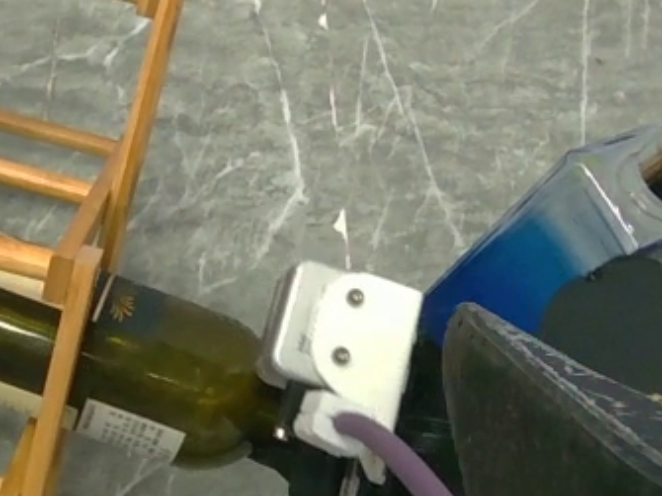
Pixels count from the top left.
> Is the spot at 554,366 less than 2.3 inches from the camera?
(1) No (2) Yes
1
> Guess how far the dark green wine bottle near 46,325 is from the lens.
(1) 8.1 inches (2) 13.5 inches
2
> Depth difference? the spot at 475,12 vs. the spot at 317,315.
(1) 44.0 inches (2) 20.1 inches
2
> Next: the spot at 487,315 or the spot at 190,400, which is closer to the camera?
(1) the spot at 487,315 (2) the spot at 190,400
1
> What distance is the spot at 477,376 from the camera at?
(1) 14.5 inches (2) 5.3 inches (3) 8.7 inches (4) 24.0 inches
2
> What's the distance from my viewpoint to the spot at 386,336?
(1) 11.1 inches (2) 7.8 inches
1
> If you stretched a string from the dark green wine bottle near 46,325 straight to the spot at 477,376, how long would it be?
(1) 21.3 inches (2) 9.9 inches
2
